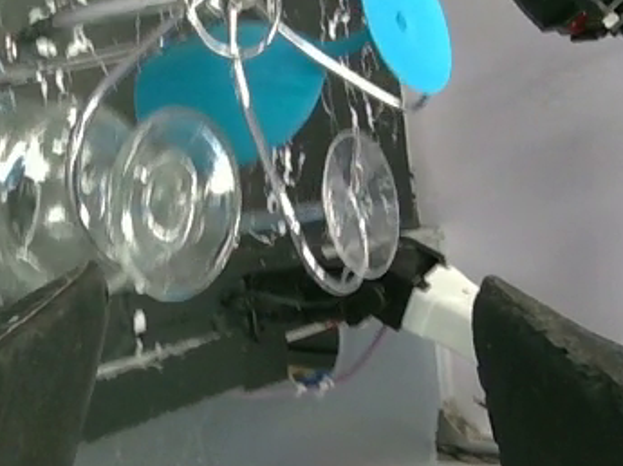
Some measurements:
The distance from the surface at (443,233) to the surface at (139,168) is 83.1 centimeters.
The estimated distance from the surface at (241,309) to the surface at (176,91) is 33.1 centimeters.
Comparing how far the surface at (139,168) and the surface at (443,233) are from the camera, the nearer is the surface at (139,168).
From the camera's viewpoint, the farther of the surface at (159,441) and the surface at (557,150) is the surface at (557,150).
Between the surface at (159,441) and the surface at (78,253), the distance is 45.6 centimeters.
